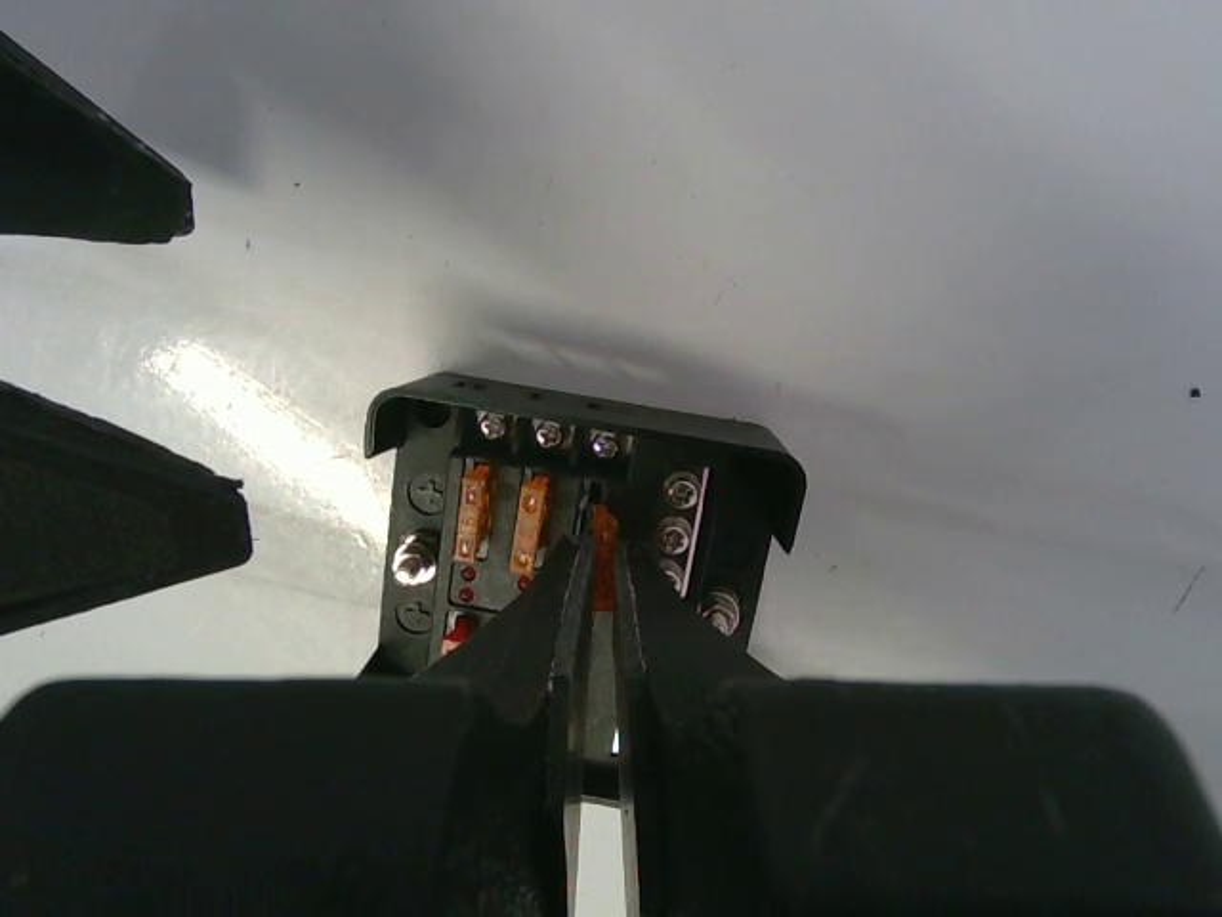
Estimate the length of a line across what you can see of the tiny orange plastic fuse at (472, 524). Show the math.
Physical size ≈ 2.0 cm
Opposite edges: (469, 559), (479, 464)
Size in the image = √((479 - 469)² + (559 - 464)²) = 96 px
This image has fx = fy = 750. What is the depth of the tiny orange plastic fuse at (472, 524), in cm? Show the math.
Depth = focal length · physical size / size in the image = 750 · 2.0 / 96 = 15.6 cm
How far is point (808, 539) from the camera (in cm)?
18.3
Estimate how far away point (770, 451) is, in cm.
14.5
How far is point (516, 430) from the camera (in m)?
0.158
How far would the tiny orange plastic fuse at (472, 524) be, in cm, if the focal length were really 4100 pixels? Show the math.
Depth = focal length · physical size / size in the image = 4100 · 2.0 / 96 = 85.4 cm
